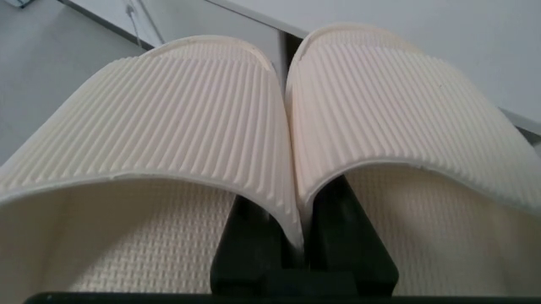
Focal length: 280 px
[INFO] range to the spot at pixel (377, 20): 12.3 in.
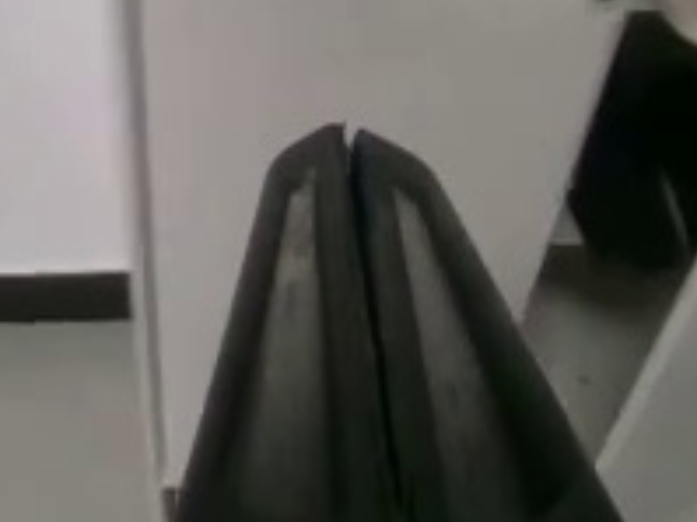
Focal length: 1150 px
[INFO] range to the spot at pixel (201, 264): 26.1 in.
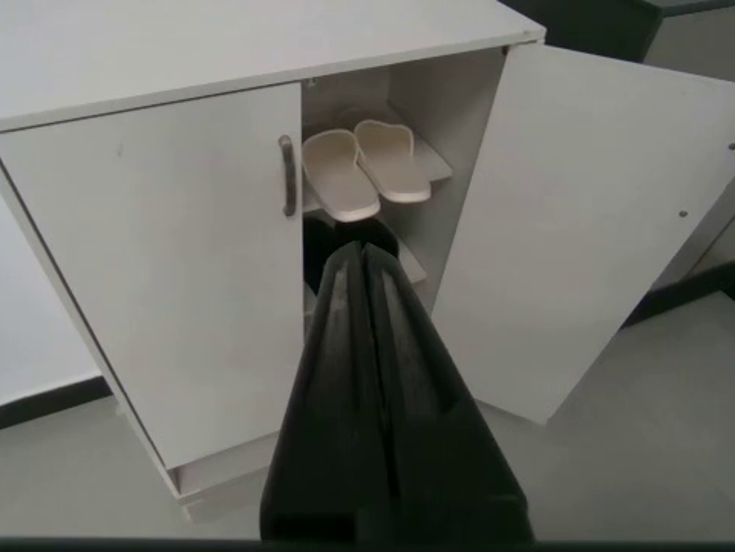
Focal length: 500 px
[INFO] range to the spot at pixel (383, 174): 24.6 in.
